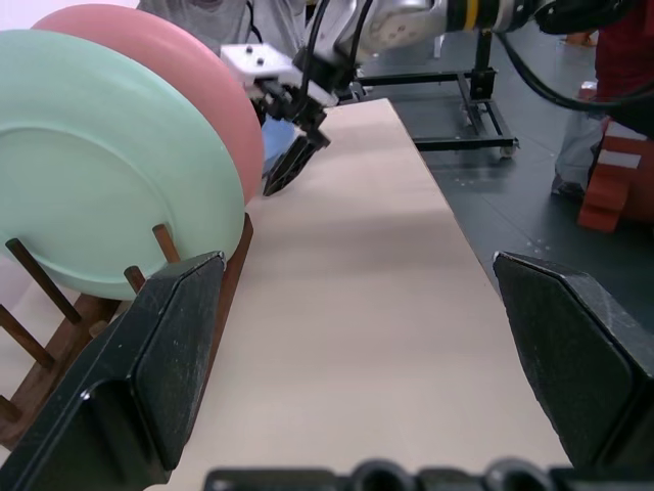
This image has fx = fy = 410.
**How much distance separates the camera from the point at [79, 48]? No need to be exact.**
0.19 m

**Give me the range from the camera to the point at [379, 205]. No need to be exact.**
0.40 m

**Who is nearer to the camera, the point at [99, 268] or the point at [92, 114]?**
the point at [92, 114]

**Tell me if the point at [95, 131] is farther away than the point at [301, 82]. Answer yes or no.**
no

**How far does the point at [78, 342] lie from the point of view of this shot? No need to be exact.**
0.29 m

**The point at [99, 268] to the point at [79, 48], how far? No need to be exact.**
0.14 m

